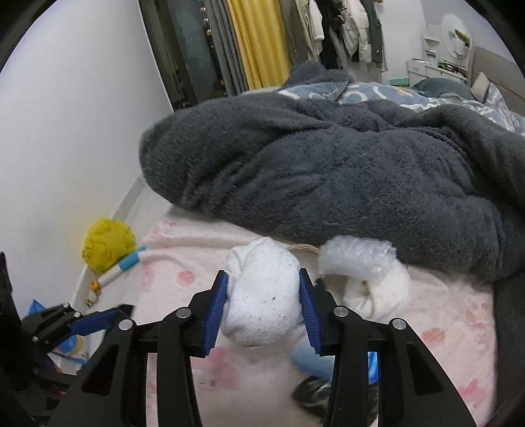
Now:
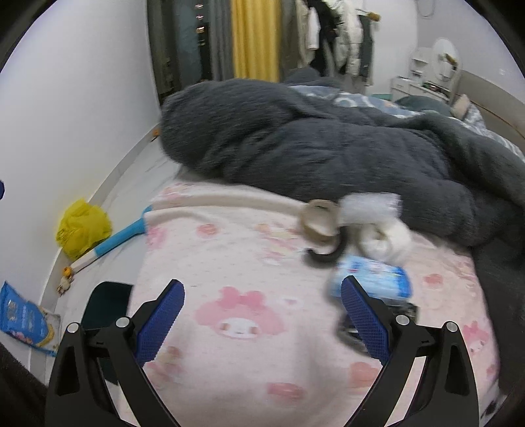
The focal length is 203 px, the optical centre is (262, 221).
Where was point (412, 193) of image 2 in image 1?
[418, 229]
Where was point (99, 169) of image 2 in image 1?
[119, 185]
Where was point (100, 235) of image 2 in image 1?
[123, 250]
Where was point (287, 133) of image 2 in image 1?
[265, 160]
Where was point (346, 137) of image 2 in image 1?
[339, 153]
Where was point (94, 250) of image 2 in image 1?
[118, 265]
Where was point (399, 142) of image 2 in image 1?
[407, 153]
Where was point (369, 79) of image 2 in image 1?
[383, 64]
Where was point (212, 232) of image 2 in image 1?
[190, 280]
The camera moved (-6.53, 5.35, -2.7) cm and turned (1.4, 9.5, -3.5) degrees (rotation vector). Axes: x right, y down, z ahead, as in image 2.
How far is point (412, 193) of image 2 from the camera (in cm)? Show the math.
Same point in image 1: (418, 229)
Lens distortion: too large to triangulate
Depth by eye ~ 19.6 cm
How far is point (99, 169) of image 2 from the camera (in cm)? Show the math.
Same point in image 1: (119, 185)
Lens distortion: too large to triangulate
Depth by eye ~ 98.5 cm
